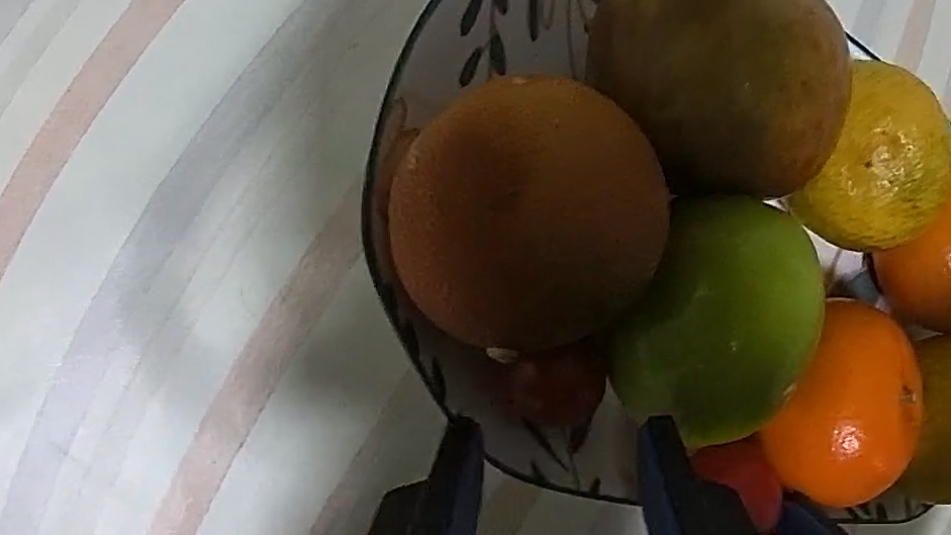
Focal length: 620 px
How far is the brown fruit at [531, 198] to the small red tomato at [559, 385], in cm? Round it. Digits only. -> 5
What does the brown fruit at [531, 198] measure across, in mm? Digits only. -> 52
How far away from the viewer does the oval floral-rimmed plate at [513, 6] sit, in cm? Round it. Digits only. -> 15
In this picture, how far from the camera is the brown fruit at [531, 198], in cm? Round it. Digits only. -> 10
